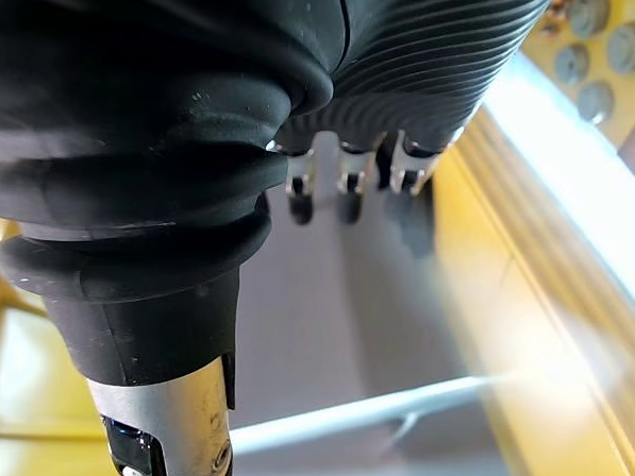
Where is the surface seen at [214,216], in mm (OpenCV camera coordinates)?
(-20, -4, 61)

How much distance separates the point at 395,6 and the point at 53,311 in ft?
0.29

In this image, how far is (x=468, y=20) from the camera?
7.0cm

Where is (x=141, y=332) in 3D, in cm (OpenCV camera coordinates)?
(-3.5, 1.9, 6.3)

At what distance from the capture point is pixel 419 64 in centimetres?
8.0

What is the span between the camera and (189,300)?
0.06 m

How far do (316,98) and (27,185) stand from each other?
0.172 ft

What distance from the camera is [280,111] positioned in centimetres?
6.3

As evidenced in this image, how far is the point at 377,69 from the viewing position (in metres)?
0.08

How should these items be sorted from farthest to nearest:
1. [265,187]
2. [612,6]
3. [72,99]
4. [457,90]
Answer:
1. [612,6]
2. [457,90]
3. [265,187]
4. [72,99]

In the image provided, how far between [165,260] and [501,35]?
0.08 m

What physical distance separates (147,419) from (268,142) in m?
0.07

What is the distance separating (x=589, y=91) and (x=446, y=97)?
3.046 ft

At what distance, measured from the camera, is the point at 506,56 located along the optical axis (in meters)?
0.08

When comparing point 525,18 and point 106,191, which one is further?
point 525,18

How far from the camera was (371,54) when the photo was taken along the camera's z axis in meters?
0.08

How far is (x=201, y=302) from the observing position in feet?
0.21

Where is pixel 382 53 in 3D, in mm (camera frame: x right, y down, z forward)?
(15, -42, 76)

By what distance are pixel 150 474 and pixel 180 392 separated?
2.4 centimetres

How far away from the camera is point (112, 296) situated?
0.177 ft

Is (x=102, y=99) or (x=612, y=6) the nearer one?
(x=102, y=99)

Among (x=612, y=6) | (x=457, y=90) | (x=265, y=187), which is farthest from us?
(x=612, y=6)

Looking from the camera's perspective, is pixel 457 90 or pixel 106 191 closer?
pixel 106 191
